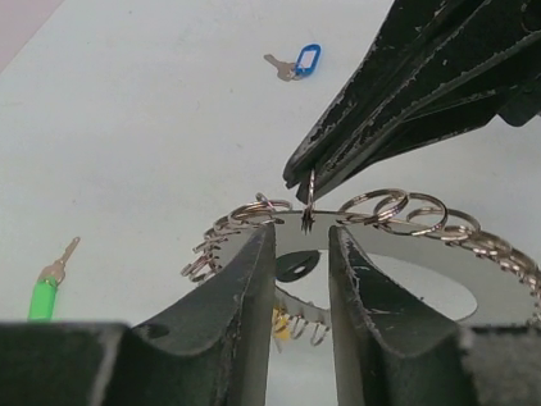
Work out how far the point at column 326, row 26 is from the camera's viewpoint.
55.6 centimeters

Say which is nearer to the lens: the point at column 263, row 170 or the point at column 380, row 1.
the point at column 263, row 170

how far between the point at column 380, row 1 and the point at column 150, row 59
27.9 centimeters

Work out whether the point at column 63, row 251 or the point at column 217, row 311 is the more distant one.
the point at column 63, row 251

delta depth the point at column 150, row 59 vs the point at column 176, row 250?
14.9 centimeters

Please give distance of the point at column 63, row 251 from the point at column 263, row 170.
20.3 centimeters

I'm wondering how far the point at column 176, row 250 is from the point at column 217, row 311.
37.5 centimeters

